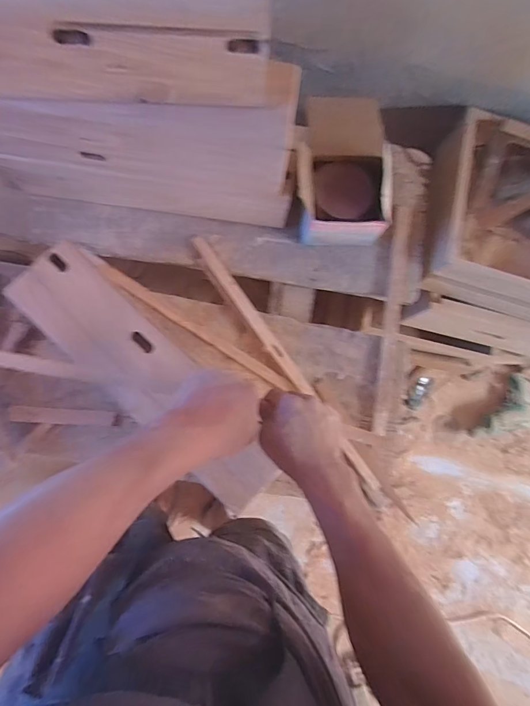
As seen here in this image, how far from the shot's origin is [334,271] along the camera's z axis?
69.7 cm

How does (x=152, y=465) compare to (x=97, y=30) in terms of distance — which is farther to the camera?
(x=97, y=30)

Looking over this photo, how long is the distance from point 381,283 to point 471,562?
1171mm

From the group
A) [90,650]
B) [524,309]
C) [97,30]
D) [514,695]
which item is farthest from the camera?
[514,695]

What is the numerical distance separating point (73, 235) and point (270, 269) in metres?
0.352

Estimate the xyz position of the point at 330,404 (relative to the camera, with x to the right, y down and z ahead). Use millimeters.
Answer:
(116, 91, 671)

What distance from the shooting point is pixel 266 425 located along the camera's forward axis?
17.37 inches

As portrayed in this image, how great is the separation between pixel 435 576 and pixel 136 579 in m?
1.273

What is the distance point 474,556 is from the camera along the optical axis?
131.7cm

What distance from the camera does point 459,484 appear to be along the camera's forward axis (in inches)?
52.40

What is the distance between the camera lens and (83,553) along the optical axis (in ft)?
0.870

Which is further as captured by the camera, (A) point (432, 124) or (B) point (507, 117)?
(A) point (432, 124)

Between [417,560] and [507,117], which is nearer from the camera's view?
[507,117]

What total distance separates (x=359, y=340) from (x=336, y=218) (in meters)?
0.213

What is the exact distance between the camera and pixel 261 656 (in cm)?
28.6

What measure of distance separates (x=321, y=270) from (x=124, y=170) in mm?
360

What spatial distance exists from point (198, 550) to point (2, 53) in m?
0.605

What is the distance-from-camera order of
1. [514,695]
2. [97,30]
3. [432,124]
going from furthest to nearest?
1. [514,695]
2. [432,124]
3. [97,30]

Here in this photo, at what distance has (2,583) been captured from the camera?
8.52 inches

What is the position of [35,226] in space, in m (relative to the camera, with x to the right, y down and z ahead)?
(-0.410, -0.226, 0.679)

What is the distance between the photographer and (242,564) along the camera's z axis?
482 millimetres

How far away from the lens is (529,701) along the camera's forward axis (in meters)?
1.280

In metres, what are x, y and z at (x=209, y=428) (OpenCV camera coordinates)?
(-0.056, 0.076, 0.386)
